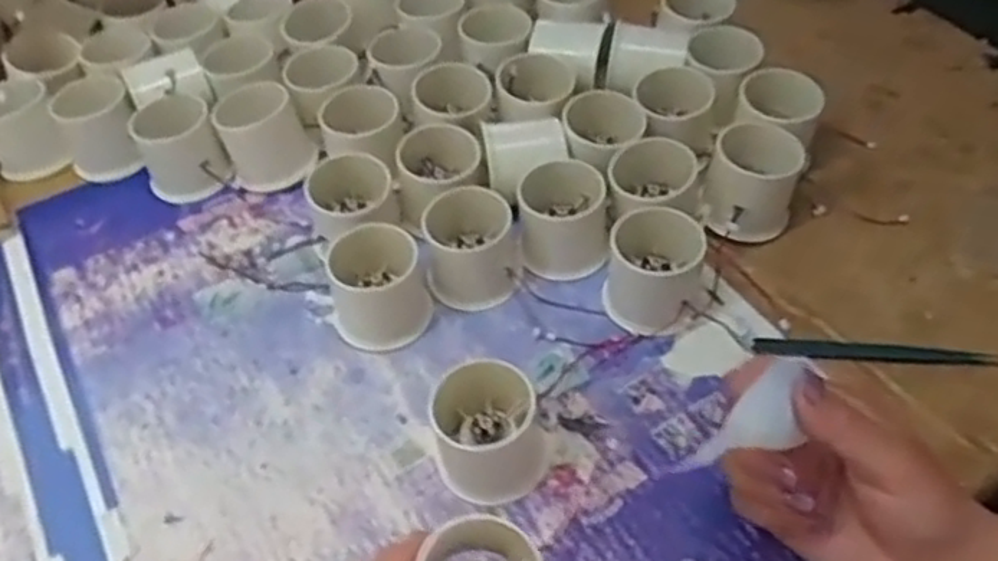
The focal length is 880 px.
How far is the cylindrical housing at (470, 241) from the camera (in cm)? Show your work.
Endpoints: (470, 185), (470, 311)
Actual span ≈ 7.3 cm
Span in pixels = 311 - 185 = 126 px
Depth = focal length * actual span / span in pixels = 880 * 7.3 / 126 = 51.0 cm
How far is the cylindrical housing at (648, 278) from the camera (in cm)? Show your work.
Endpoints: (654, 206), (654, 335)
Actual span ≈ 7.2 cm
Span in pixels = 335 - 206 = 129 px
Depth = focal length * actual span / span in pixels = 880 * 7.2 / 129 = 49.1 cm
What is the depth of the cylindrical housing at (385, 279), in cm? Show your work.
Endpoints: (379, 222), (379, 352)
Actual span ≈ 7.4 cm
Span in pixels = 352 - 222 = 130 px
Depth = focal length * actual span / span in pixels = 880 * 7.4 / 130 = 50.1 cm
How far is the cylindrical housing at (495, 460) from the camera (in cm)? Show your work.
Endpoints: (488, 358), (488, 506)
Actual span ≈ 7.4 cm
Span in pixels = 506 - 358 = 148 px
Depth = focal length * actual span / span in pixels = 880 * 7.4 / 148 = 44.0 cm
